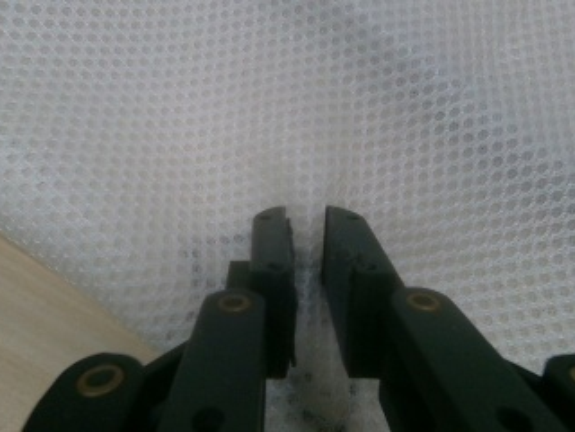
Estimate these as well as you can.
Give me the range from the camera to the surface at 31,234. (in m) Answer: Somewhere near 0.09 metres.
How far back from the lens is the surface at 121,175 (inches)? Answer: Close to 4 inches.
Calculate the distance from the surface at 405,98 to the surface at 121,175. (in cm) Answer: Around 9 centimetres, point to point.
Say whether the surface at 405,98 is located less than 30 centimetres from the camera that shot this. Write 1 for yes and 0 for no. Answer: 1
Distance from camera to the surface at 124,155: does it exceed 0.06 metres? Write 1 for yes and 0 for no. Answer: 1
